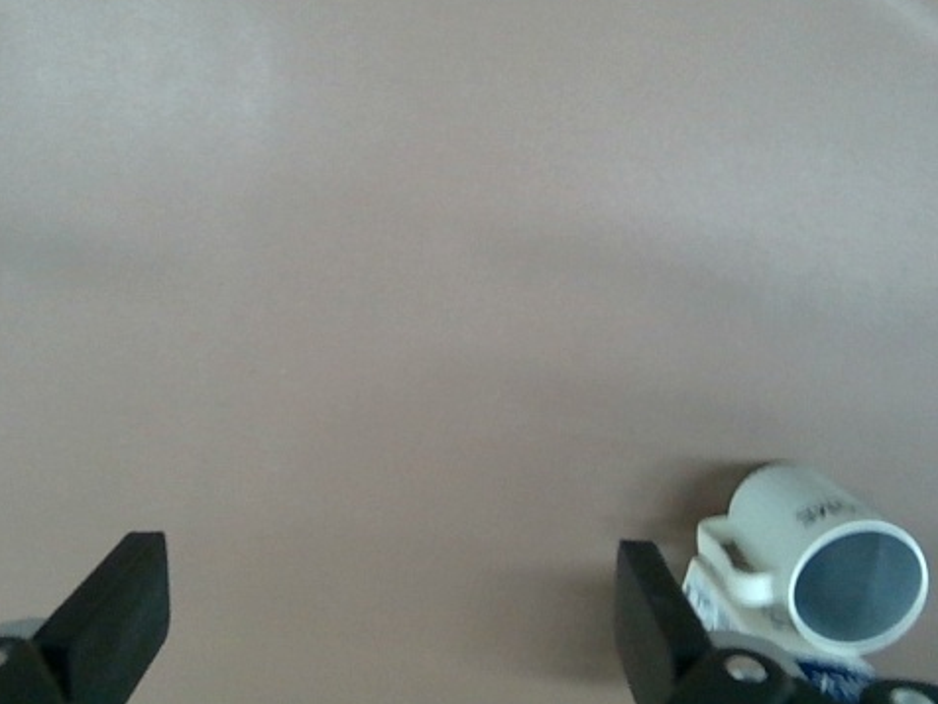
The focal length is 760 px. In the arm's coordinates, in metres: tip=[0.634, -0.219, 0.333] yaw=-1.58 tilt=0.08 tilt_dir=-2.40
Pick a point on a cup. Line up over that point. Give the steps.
Cup: pixel (799, 545)
Going straight down, the gripper lands at: (398, 315)
Offset right in the picture ≈ 0.233 m
Offset up in the picture ≈ -0.131 m
Picture right, in the arm's axes = (cos(yaw), sin(yaw)) = (cos(-1.58), sin(-1.58)) = (-0.009, -1.000)
Picture up, in the arm's axes = (-sin(yaw), cos(yaw)) = (1.000, -0.009)
Move = offset right * picture right + offset up * picture up = 0.233 * (-0.009, -1.000) + (-0.131) * (1.000, -0.009) = (-0.133, -0.232) m
Target = tip + move = (0.634, -0.219) + (-0.133, -0.232) = (0.501, -0.451) m
Distance to move = sqrt((-0.133)^2 + (-0.232)^2) = 0.267 m
Lined up before the move (within 0.02 m)? 0.267 >= 0.02, so no
